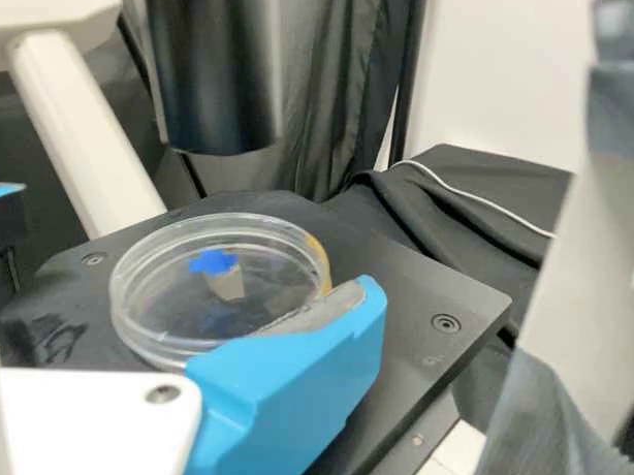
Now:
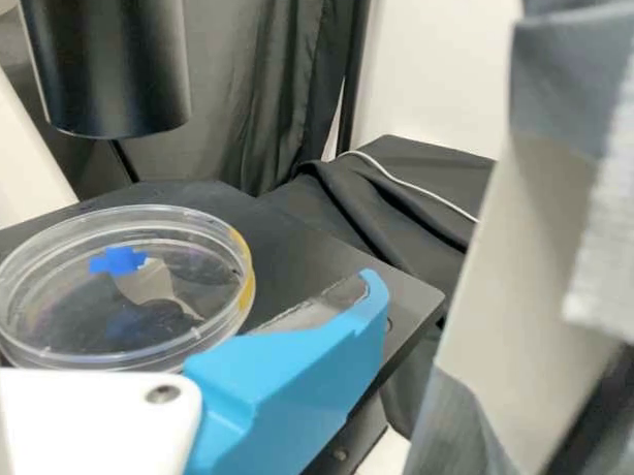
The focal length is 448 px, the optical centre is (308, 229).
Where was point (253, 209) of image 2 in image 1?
[320, 217]
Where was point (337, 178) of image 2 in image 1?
[392, 187]
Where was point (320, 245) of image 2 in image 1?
[387, 250]
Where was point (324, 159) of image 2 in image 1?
[377, 169]
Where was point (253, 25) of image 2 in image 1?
[309, 41]
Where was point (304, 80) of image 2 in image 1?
[357, 92]
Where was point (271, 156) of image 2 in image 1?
[324, 167]
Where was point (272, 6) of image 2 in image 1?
[327, 23]
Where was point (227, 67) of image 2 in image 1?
[284, 83]
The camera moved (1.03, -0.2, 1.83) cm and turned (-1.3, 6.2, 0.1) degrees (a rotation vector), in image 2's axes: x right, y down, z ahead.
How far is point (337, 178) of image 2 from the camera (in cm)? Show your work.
Same point in image 1: (392, 187)
Lens distortion: small
With the camera's turn undone = (392, 187) rotated by (1.3, -6.2, -0.1) degrees = (343, 177)
Disparity in x = 343 - 337 = 6 px, too small to triangulate
Estimated depth: about 76.5 cm
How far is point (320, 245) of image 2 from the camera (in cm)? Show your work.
Same point in image 1: (387, 250)
Lens distortion: small
With the camera's turn undone = (387, 250) rotated by (1.3, -6.2, -0.1) degrees = (338, 240)
Disparity in x = 338 - 320 = 18 px
Pixels from centre = 338 - 308 = 30 px
Depth = (focal length * move right - pixels from centre * move ahead) / disparity = (448 * 1.03 - 30 * 1.83) / 18 = (461.44 - 54.9) / 18 = 406.54 / 18 = 22.6 cm
